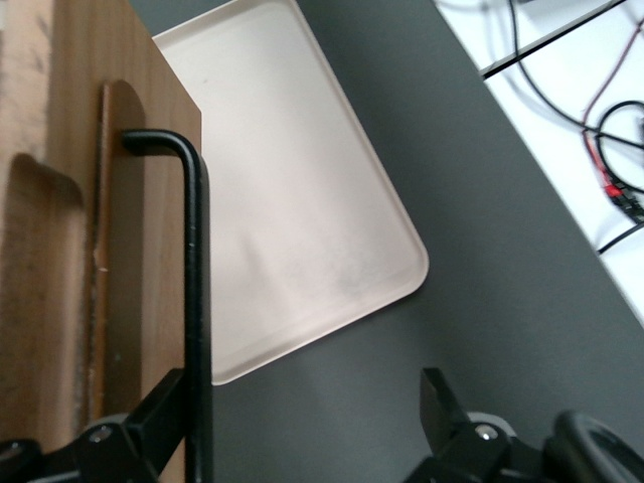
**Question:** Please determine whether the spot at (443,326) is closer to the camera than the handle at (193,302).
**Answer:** No.

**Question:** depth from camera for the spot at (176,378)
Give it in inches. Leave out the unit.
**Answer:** 5.2

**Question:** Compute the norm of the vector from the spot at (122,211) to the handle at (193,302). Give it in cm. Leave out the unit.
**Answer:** 4.9

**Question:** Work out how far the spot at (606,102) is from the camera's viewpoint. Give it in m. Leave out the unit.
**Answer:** 0.431

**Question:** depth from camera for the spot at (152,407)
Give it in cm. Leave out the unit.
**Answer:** 11.3

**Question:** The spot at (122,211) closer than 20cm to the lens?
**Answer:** Yes.

